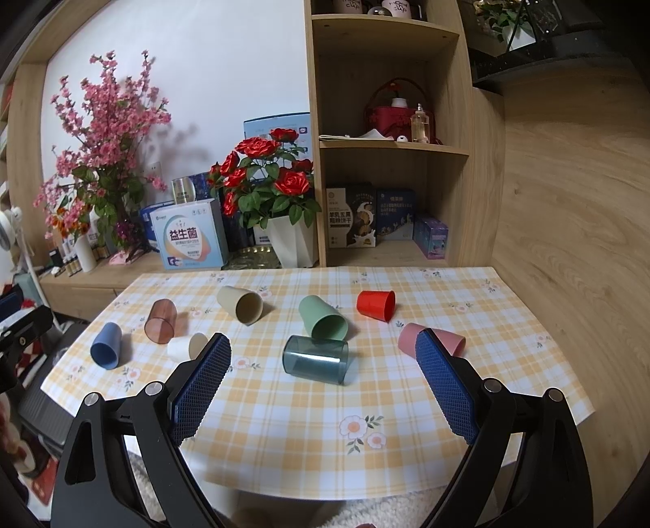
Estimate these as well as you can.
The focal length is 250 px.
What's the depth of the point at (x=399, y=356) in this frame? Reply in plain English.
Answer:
From where the picture was taken, the point at (x=399, y=356) is about 41.1 centimeters away.
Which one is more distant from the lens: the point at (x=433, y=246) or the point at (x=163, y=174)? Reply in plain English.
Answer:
Looking at the point at (x=433, y=246) and the point at (x=163, y=174), the one further back is the point at (x=163, y=174).
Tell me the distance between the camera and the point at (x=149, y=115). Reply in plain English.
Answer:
The point at (x=149, y=115) is at a depth of 69.7 centimeters.
